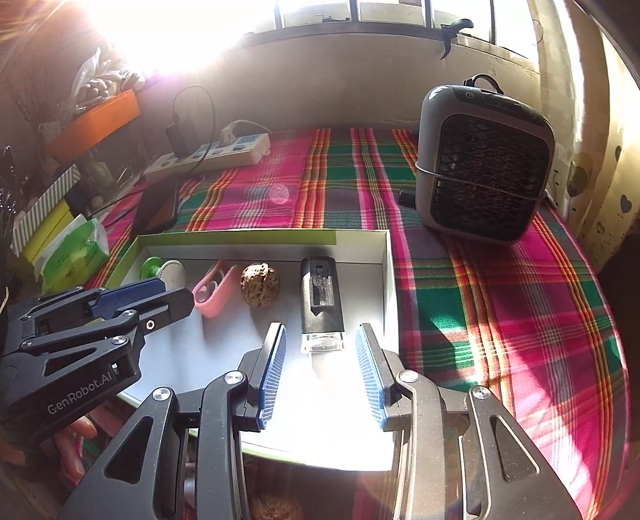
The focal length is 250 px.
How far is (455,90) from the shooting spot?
0.119 metres

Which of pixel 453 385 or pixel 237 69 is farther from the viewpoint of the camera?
pixel 237 69

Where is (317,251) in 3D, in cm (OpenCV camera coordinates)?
(-0.1, -1.3, 18.8)

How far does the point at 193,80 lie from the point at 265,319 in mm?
528

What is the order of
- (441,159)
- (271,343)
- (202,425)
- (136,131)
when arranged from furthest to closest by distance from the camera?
1. (136,131)
2. (441,159)
3. (271,343)
4. (202,425)

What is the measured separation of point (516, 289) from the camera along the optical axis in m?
0.161

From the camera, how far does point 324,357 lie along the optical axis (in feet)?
0.491

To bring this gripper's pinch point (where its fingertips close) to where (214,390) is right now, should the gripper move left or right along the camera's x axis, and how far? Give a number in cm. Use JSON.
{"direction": "left", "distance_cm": 3.6}

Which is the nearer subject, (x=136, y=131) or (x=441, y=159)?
(x=441, y=159)

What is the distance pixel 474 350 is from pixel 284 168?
1.017ft

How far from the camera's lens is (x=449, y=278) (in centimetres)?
17.8

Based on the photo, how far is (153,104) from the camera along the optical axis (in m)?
0.384

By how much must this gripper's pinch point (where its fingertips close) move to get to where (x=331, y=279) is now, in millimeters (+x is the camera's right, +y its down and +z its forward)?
(7, -30, 34)

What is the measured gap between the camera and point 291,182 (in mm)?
293

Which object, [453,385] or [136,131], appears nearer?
[453,385]

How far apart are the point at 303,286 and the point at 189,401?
10.8cm

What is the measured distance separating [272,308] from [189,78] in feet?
1.738

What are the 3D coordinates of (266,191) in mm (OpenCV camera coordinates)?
(-62, -91, 276)

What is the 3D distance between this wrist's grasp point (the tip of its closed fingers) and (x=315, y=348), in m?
0.021

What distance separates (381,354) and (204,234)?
170mm

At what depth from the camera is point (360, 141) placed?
1.184 feet

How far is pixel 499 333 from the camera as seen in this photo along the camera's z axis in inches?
5.57

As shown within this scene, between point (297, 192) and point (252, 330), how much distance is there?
0.172 metres

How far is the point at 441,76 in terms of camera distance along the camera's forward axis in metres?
0.313

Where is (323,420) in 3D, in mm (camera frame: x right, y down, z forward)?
(3, 88, 124)

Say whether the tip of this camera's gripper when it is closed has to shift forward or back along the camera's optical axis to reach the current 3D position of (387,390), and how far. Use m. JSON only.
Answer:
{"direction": "back", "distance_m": 0.057}

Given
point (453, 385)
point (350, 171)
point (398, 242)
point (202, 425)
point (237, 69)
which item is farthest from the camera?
point (237, 69)
